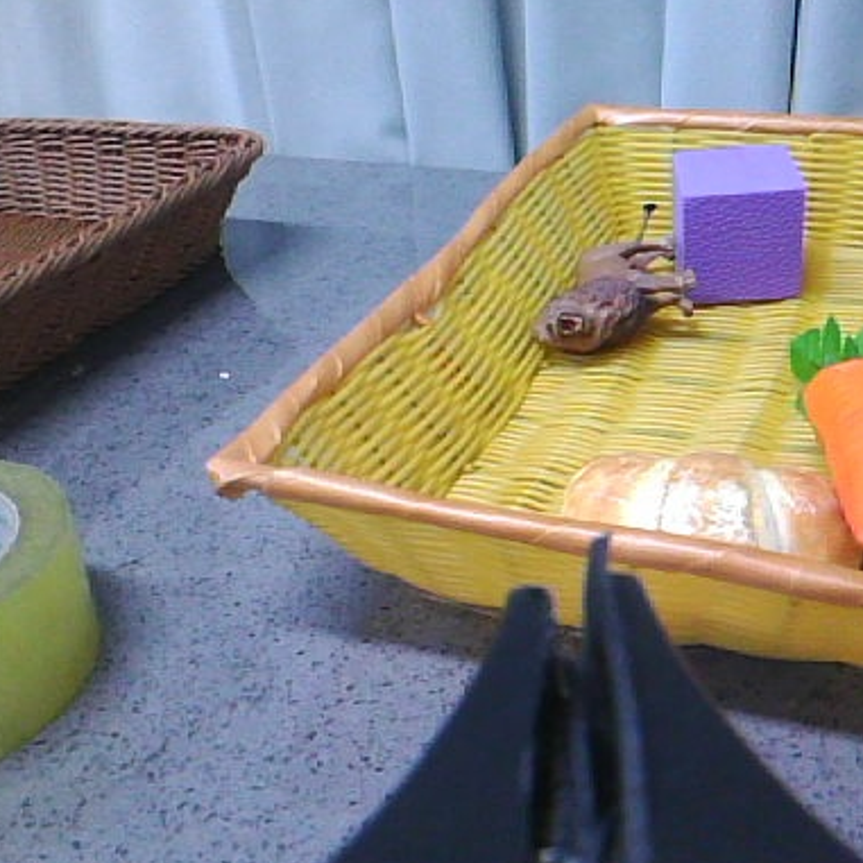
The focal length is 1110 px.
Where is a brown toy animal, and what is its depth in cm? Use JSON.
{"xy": [601, 311], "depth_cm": 51.4}
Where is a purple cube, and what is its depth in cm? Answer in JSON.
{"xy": [737, 195], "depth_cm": 53.6}
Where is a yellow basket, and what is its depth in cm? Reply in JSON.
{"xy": [436, 436], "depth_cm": 44.5}
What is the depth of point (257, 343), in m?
0.577
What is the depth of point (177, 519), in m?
0.438
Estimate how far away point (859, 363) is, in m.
0.422
